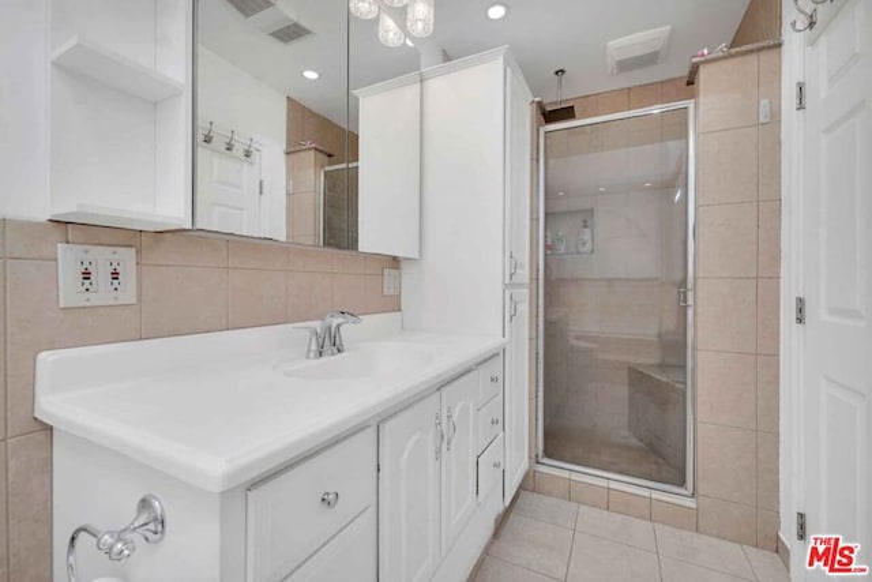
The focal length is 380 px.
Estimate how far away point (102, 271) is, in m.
0.791
